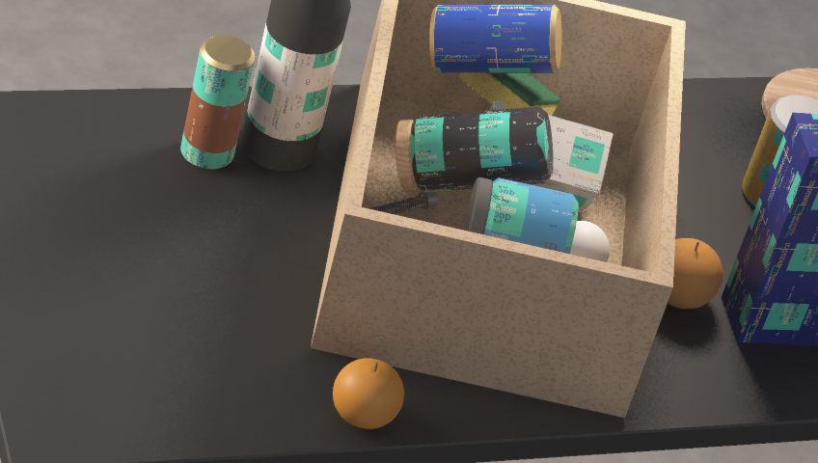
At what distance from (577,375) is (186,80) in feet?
4.958

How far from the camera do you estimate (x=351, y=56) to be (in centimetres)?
406.8

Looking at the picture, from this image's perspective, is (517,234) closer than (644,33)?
Yes

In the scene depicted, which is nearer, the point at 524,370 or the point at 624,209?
the point at 524,370

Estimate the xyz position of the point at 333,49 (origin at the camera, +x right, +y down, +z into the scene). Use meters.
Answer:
(-0.072, -0.174, 2.658)

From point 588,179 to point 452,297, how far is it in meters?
0.271

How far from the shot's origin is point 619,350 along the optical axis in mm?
2532

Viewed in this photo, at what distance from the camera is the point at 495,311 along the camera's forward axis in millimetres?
2516

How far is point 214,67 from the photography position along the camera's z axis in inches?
103.78

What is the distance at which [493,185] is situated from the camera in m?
2.579

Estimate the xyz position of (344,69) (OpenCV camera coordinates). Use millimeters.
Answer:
(-93, -235, 4042)

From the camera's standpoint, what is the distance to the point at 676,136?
8.649ft

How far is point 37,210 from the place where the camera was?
263.1 centimetres

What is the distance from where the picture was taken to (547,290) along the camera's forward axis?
2.493 metres

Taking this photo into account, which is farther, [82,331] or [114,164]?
[114,164]

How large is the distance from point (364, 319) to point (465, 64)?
0.984 ft

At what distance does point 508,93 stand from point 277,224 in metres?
0.261
